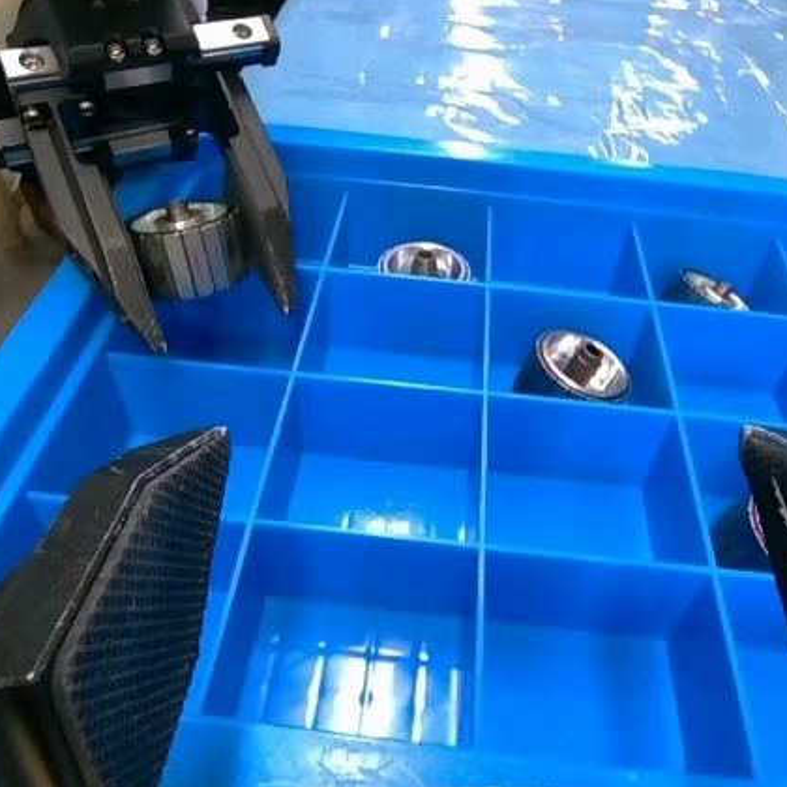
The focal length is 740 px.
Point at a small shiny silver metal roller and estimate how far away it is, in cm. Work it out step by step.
Location: (572, 366)
Endpoints: (526, 360), (626, 370)
Apparent size = √((626 - 526)² + (370 - 360)²) = 100 px
Physical size ≈ 3.2 cm
Depth = focal length × physical size / apparent size = 740 × 3.2 / 100 = 23.7 cm
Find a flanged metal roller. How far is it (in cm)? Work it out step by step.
Location: (190, 250)
Endpoints: (140, 265), (240, 231)
Apparent size = √((240 - 140)² + (265 - 231)²) = 106 px
Physical size ≈ 3.0 cm
Depth = focal length × physical size / apparent size = 740 × 3.0 / 106 = 20.9 cm
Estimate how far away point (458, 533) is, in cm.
21.7
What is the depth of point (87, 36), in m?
0.205
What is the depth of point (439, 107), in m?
0.423
